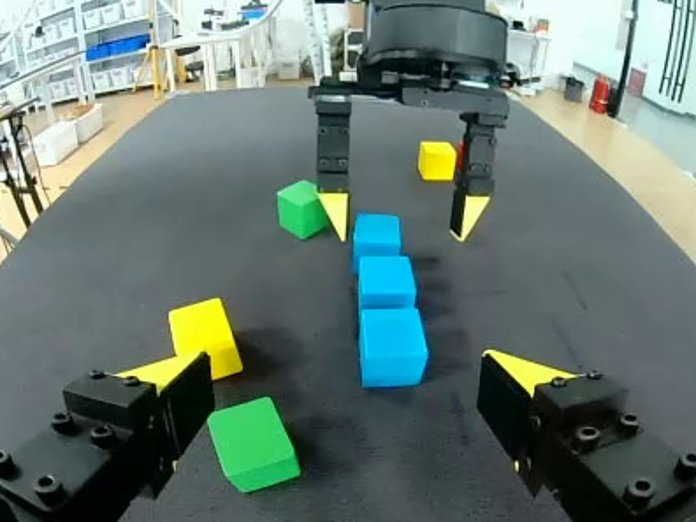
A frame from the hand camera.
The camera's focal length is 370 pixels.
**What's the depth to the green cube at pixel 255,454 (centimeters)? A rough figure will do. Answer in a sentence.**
Looking through the camera, the green cube at pixel 255,454 is about 12 cm away.

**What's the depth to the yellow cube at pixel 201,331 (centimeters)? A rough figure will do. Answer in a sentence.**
Looking through the camera, the yellow cube at pixel 201,331 is about 17 cm away.

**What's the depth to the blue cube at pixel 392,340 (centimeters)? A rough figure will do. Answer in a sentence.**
Looking through the camera, the blue cube at pixel 392,340 is about 17 cm away.

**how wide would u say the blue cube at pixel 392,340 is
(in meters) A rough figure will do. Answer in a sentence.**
The width of the blue cube at pixel 392,340 is 0.03 m.

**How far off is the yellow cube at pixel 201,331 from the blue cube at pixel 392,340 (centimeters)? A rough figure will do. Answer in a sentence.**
Taking depth into account, the blue cube at pixel 392,340 and the yellow cube at pixel 201,331 are 9 cm apart.

